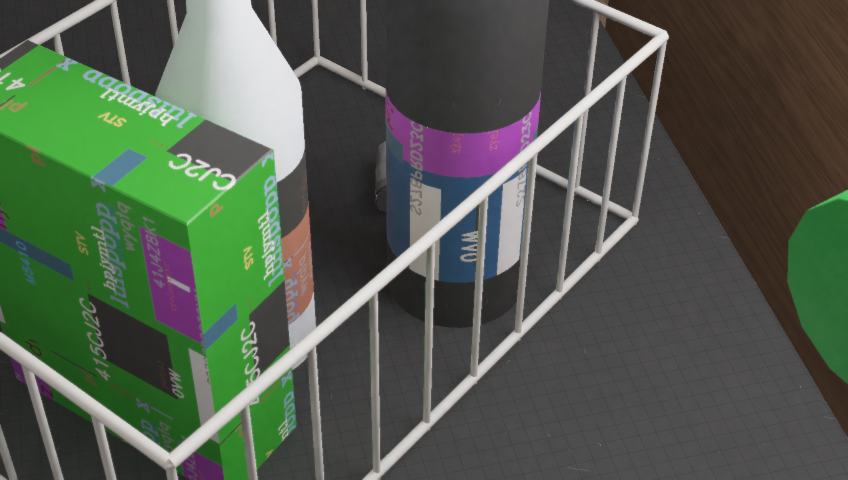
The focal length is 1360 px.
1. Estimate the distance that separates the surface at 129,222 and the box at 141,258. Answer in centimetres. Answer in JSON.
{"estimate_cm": 2.2}
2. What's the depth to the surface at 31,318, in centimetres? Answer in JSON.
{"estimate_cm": 75.1}
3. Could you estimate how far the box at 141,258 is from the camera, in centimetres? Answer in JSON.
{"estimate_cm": 64.6}
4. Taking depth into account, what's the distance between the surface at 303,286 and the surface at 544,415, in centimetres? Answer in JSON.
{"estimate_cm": 16.0}
